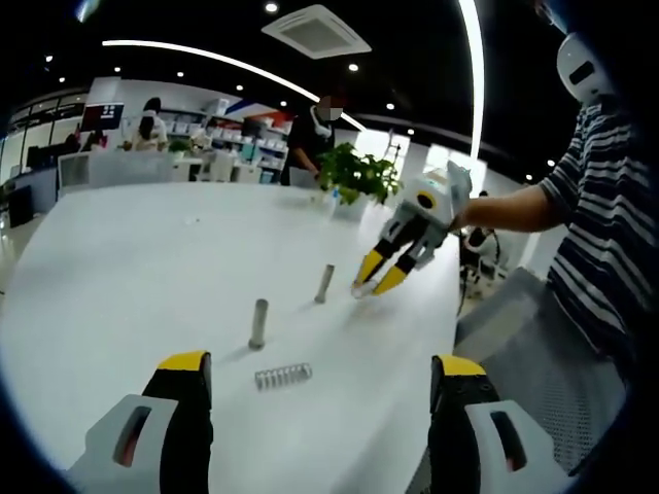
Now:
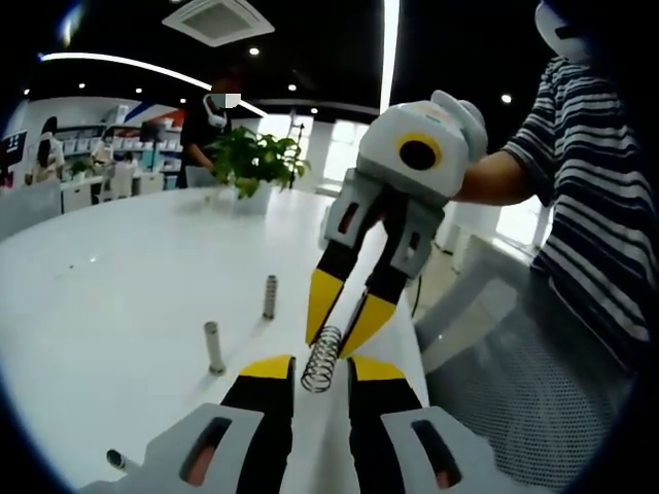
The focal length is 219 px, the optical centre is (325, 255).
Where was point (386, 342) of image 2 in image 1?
[433, 322]
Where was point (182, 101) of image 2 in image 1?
[283, 104]
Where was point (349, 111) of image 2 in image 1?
[443, 136]
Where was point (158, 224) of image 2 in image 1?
[269, 210]
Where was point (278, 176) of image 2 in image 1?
[375, 191]
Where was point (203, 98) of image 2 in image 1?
[310, 108]
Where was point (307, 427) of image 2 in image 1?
[367, 345]
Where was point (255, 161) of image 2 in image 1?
[357, 174]
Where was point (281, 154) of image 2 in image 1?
[380, 173]
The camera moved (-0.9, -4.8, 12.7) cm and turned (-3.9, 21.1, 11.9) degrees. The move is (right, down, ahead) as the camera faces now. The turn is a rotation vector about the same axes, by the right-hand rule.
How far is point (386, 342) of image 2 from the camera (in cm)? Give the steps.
Same point in image 1: (433, 322)
Lens distortion: too large to triangulate
Depth by eye ≈ 25.9 cm
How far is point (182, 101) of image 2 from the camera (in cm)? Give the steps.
Same point in image 1: (283, 104)
Lens distortion: too large to triangulate
Depth by eye ≈ 320.4 cm
